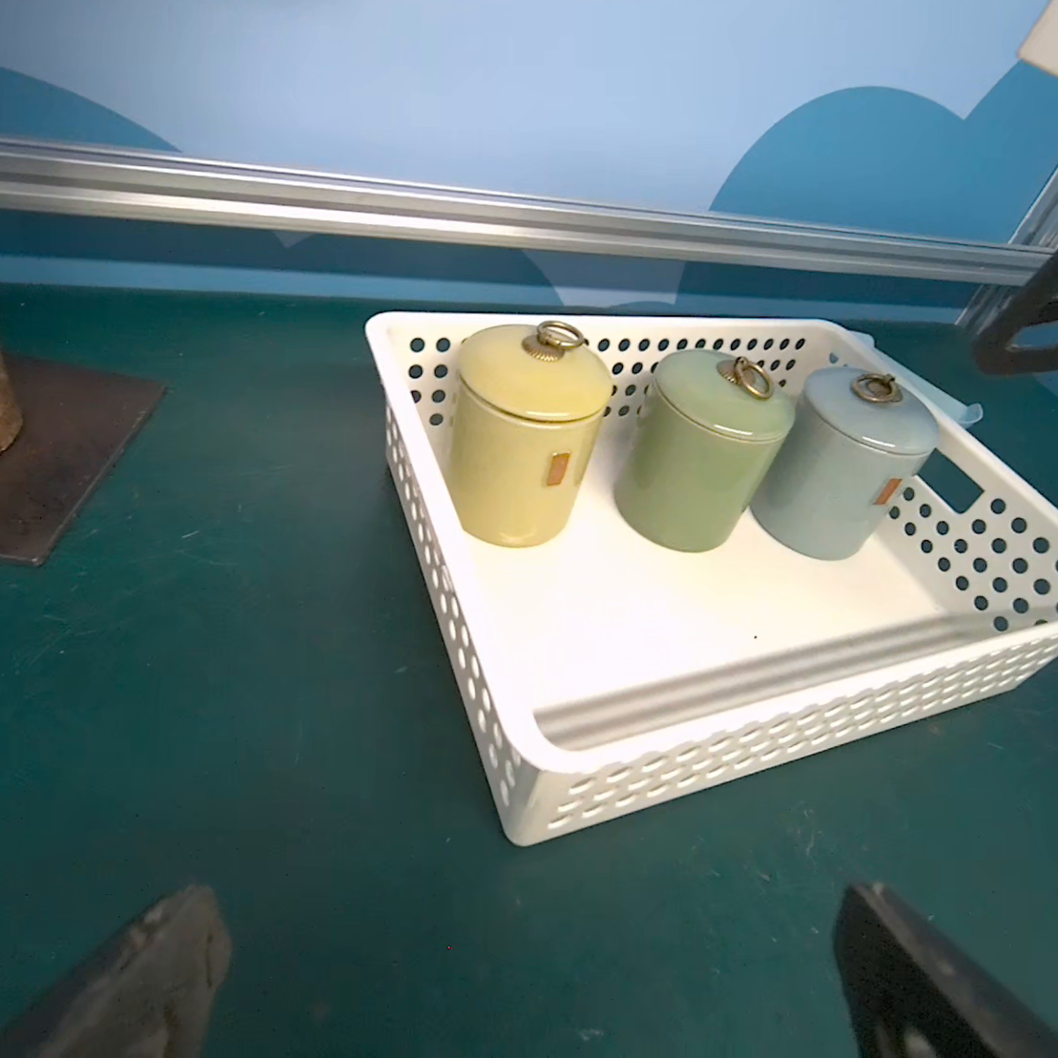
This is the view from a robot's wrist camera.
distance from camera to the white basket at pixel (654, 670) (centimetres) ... 31
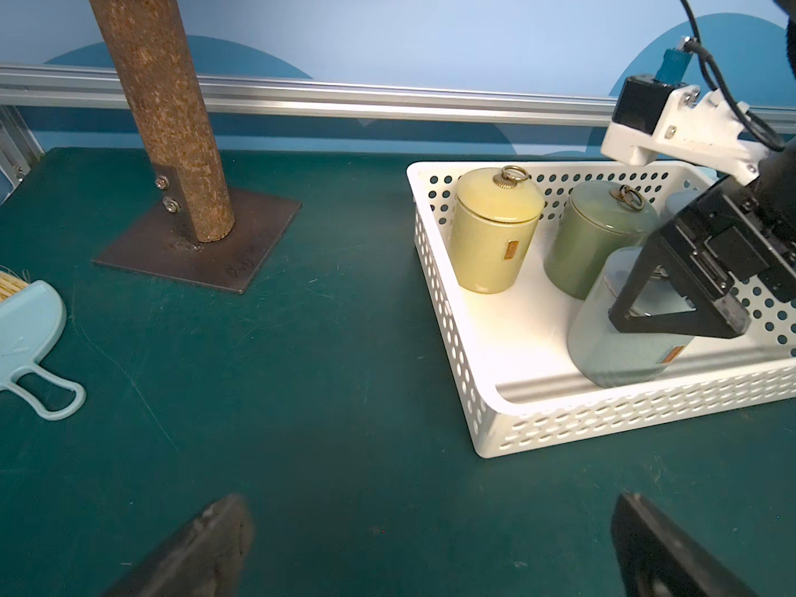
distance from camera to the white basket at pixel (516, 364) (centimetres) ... 32
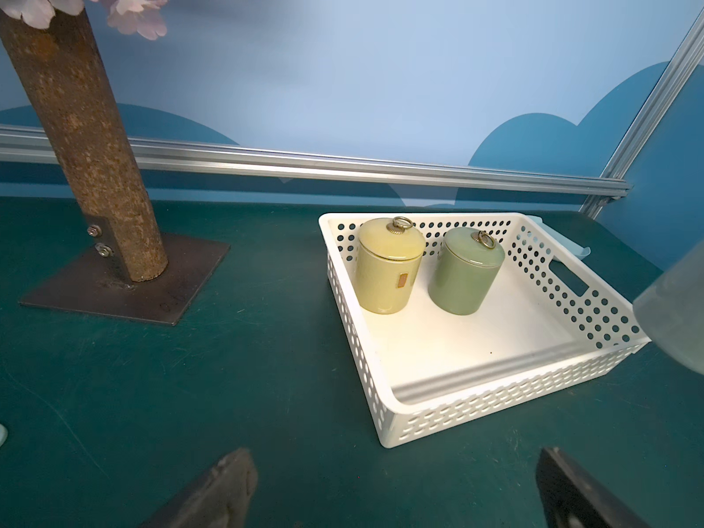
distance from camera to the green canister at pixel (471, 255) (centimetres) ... 34
